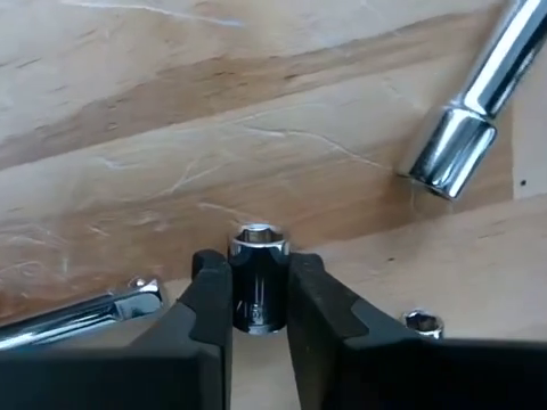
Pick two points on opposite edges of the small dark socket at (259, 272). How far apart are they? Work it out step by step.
Physical size ≈ 2.8 cm
Edges: (259, 223), (259, 334)
Size in the image = 334 − 223 = 111 px
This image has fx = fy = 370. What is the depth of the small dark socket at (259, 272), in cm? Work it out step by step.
Depth = focal length × physical size ÷ size in the image = 370 × 2.8 ÷ 111 = 9.3 cm
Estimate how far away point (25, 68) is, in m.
0.09
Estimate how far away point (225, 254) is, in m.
0.10
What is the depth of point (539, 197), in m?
0.10
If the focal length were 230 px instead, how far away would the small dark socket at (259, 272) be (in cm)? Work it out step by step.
Depth = focal length × physical size ÷ size in the image = 230 × 2.8 ÷ 111 = 5.8 cm
